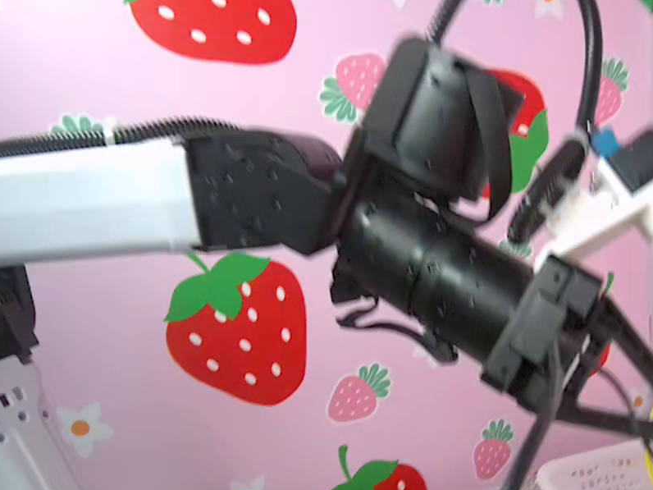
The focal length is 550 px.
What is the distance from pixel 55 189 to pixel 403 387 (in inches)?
21.28

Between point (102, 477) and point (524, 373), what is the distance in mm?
630

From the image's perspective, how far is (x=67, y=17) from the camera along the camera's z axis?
0.68 meters

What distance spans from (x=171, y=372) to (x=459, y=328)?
52.7 centimetres

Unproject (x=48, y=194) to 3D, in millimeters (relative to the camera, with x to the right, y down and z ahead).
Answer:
(-135, -21, 331)

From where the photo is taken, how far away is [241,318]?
72.7cm

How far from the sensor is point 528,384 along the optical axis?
0.24 m

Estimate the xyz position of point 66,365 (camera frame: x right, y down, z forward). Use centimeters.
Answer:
(-28.2, 13.4, 70.7)

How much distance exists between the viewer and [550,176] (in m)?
0.27

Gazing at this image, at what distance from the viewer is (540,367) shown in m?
0.23

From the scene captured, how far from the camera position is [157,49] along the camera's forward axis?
693 millimetres

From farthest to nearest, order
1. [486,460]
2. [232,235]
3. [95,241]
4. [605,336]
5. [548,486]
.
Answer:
[486,460] > [548,486] > [95,241] > [232,235] > [605,336]

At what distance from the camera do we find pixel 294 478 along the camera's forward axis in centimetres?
75.3

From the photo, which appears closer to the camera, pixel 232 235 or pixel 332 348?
pixel 232 235

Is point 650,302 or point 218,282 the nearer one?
point 218,282

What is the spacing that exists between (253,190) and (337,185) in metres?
0.04

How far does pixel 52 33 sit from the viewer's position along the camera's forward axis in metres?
0.68

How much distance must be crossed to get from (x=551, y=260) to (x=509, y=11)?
615 millimetres

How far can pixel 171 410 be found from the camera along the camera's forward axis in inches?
28.55

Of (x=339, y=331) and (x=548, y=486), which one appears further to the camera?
(x=339, y=331)

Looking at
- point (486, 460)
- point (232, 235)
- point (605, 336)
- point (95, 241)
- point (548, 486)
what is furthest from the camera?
point (486, 460)

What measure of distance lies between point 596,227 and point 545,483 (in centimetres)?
40.1

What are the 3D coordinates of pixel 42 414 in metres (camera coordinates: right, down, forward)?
(-0.185, 0.111, 0.423)
